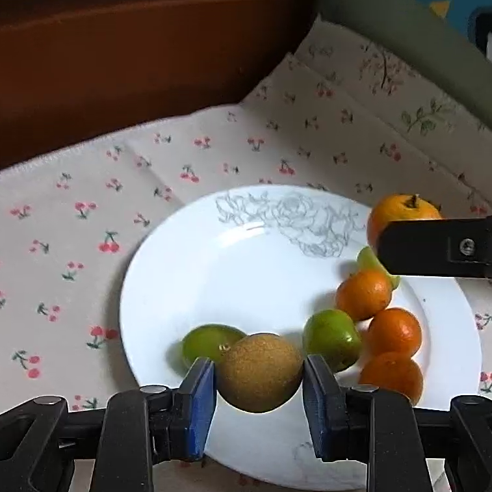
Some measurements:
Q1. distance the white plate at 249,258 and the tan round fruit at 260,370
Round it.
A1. 16 centimeters

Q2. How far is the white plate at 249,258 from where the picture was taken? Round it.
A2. 29 centimeters

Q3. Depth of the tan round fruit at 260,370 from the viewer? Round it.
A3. 14 centimeters

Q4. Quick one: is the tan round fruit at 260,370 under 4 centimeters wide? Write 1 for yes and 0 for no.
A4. 1

